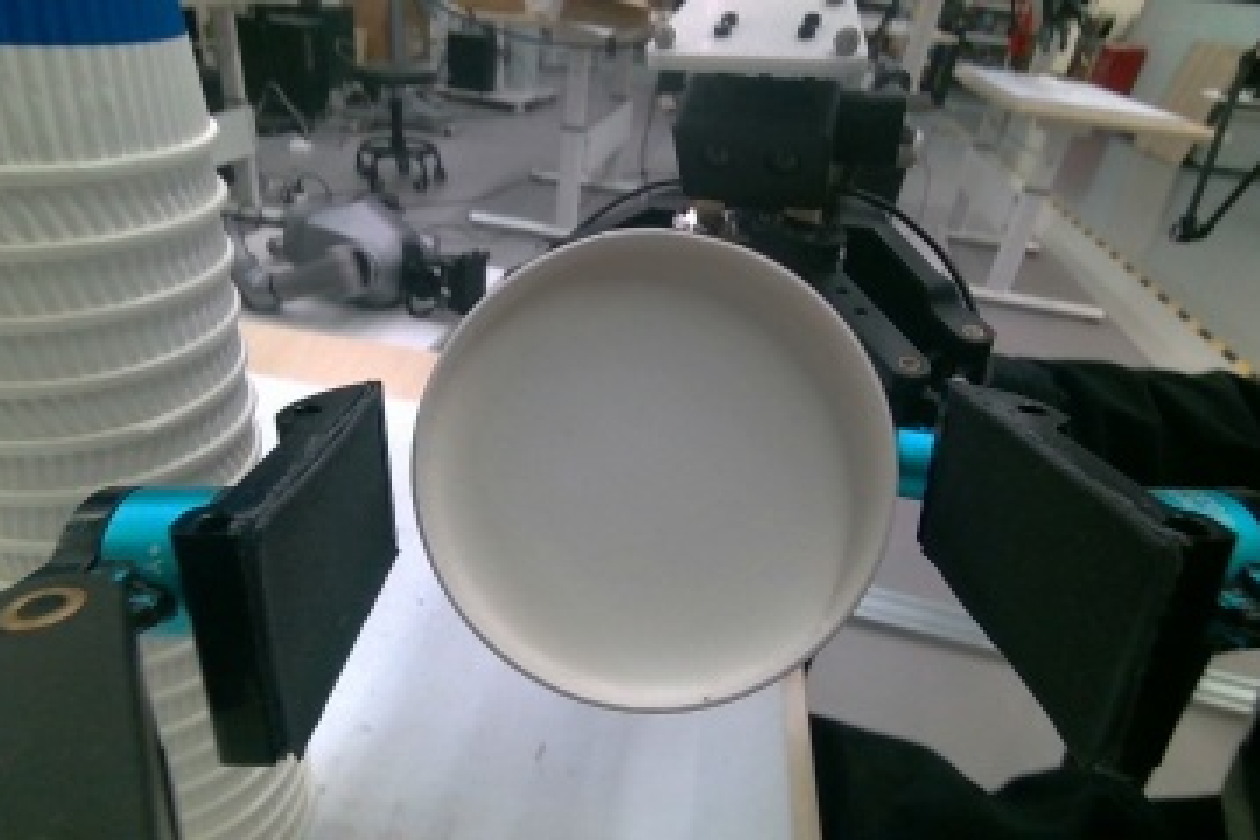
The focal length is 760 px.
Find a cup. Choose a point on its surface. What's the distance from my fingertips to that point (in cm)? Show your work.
Where the fingertips would meet: at (656, 469), depth ≈ 11.4 cm
Cup: at (645, 463), depth ≈ 9.0 cm
Ahead = object depth − fingertip depth = 9.0 − 11.4 = -2.4 cm
Right of the fingertips ≈ -0.3 cm
Down from the fingertips ≈ -0.2 cm
Total distance = √(ahead² + right² + down²) = √((-2.4)² + (-0.3)² + (-0.2)²) = 2.4 cm
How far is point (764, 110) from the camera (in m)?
0.187
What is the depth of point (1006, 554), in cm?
8.1
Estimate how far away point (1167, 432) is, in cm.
33.5
